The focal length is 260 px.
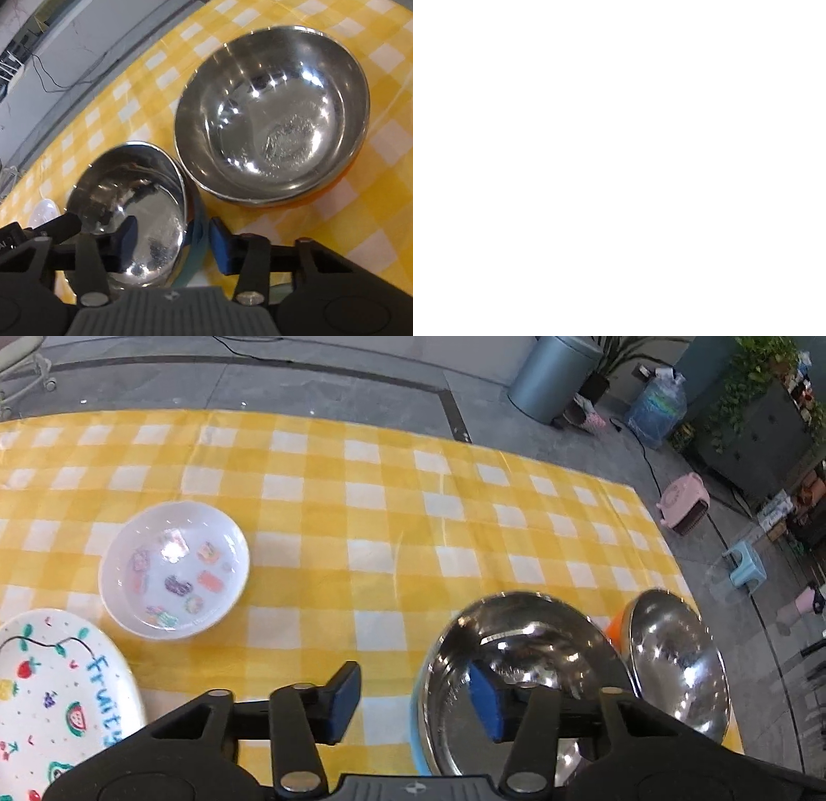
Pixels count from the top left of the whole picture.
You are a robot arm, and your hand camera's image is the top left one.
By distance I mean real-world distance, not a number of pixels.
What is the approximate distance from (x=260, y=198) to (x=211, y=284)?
9.9 centimetres

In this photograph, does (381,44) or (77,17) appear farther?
(77,17)

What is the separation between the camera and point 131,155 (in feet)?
0.60

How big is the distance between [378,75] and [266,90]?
11.5 centimetres

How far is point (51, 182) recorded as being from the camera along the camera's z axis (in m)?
0.37

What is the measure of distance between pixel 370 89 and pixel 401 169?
7.4 cm

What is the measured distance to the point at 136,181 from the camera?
0.20 meters

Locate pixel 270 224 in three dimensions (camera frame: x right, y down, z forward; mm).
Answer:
(50, 43, 196)

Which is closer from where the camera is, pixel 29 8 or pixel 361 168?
pixel 361 168

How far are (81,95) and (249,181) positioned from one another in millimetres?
1450

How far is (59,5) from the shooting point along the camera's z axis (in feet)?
4.10

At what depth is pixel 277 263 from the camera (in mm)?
87

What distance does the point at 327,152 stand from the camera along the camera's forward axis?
145 mm

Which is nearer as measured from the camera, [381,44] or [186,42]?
[381,44]

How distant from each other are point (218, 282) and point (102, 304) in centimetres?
15.9

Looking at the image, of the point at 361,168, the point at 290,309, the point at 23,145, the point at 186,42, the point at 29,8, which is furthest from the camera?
the point at 23,145

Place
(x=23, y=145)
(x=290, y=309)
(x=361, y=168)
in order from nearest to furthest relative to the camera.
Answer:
(x=290, y=309), (x=361, y=168), (x=23, y=145)

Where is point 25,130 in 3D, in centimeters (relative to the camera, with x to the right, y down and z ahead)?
(-124.2, -25.6, 151.0)

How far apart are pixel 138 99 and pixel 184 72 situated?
74 mm

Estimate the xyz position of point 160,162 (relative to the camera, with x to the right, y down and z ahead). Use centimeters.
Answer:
(-3.1, -0.4, 17.7)

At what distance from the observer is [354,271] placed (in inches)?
2.68

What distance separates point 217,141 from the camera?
7.17 inches

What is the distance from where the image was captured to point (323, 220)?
178 mm
